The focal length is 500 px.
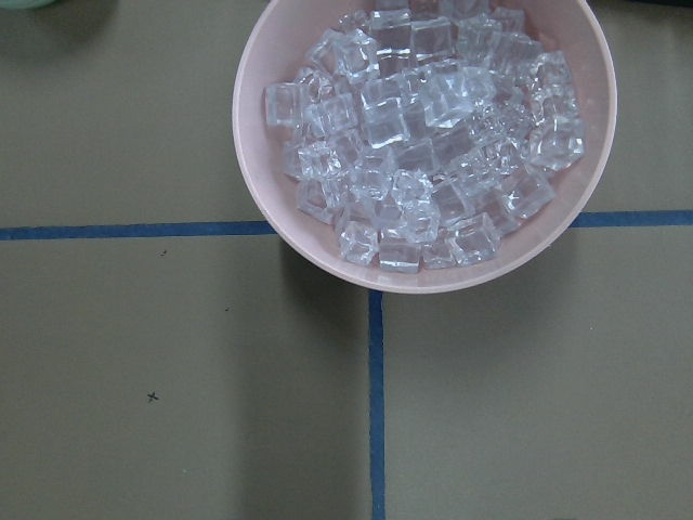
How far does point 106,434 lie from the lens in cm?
37.6

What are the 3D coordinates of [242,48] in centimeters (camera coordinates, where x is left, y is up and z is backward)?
(8.1, 16.1, -38.4)

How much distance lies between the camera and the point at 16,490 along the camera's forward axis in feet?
1.25

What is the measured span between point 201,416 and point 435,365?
6.89 inches

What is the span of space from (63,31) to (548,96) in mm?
374

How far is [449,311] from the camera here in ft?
1.16

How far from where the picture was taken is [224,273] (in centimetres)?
37.4

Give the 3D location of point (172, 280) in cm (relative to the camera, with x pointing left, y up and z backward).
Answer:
(13.2, -1.6, -37.8)

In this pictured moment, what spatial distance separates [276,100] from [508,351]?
8.95 inches

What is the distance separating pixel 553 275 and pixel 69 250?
14.25 inches

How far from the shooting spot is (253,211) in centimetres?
37.5

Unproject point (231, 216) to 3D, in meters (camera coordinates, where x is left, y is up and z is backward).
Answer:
(0.088, 0.032, -0.376)

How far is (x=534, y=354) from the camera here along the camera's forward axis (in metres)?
0.34

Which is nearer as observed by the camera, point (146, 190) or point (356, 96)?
point (356, 96)

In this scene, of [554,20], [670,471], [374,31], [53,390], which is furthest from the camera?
[53,390]

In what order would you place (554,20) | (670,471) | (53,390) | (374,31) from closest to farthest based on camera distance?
(554,20)
(374,31)
(670,471)
(53,390)

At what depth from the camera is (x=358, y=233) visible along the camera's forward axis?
1.006ft

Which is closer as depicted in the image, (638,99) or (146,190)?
(638,99)

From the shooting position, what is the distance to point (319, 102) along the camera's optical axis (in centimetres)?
31.7

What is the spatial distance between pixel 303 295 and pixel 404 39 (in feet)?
0.60

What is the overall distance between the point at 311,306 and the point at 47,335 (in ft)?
0.69

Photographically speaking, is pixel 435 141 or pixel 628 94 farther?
pixel 628 94

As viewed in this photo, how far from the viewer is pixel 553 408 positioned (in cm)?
34.2
